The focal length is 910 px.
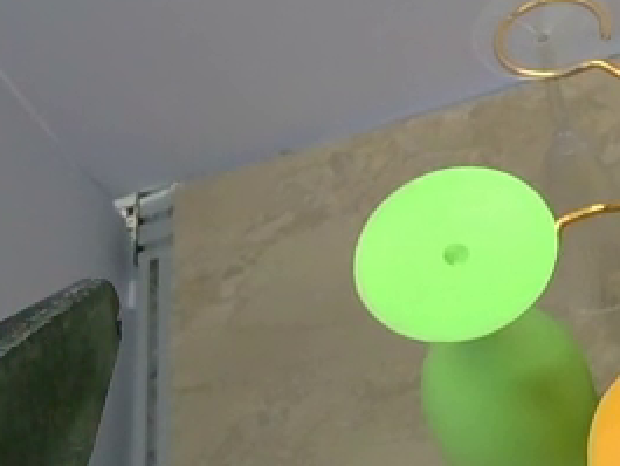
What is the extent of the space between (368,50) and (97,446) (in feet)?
1.184

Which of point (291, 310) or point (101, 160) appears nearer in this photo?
point (291, 310)

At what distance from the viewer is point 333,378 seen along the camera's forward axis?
0.671 meters

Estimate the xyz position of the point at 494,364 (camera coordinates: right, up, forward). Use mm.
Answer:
(76, -54, 373)

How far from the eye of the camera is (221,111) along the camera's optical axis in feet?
2.557

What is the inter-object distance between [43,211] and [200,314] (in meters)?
0.142

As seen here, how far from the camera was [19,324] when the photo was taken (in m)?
0.127

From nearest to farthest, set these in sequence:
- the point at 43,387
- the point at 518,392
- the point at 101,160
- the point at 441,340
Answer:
the point at 43,387, the point at 441,340, the point at 518,392, the point at 101,160

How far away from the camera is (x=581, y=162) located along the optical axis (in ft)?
2.282

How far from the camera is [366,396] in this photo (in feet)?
2.149

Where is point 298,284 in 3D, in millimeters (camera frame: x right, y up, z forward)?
(-7, -39, 728)

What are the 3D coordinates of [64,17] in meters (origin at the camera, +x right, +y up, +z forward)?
(-0.181, 0.160, 0.690)

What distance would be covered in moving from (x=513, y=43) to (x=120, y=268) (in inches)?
20.35

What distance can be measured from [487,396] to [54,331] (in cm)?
27.6

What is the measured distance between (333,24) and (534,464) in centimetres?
42.3

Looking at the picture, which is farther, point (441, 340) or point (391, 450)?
point (391, 450)

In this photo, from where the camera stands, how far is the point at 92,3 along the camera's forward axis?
682 mm

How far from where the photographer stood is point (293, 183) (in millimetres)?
786

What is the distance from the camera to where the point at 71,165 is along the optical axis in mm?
796

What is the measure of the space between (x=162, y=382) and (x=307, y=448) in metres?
0.136

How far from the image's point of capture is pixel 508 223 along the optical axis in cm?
32.9

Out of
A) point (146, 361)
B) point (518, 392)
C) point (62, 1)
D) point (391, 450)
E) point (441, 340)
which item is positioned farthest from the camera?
point (146, 361)

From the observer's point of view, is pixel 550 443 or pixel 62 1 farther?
pixel 62 1
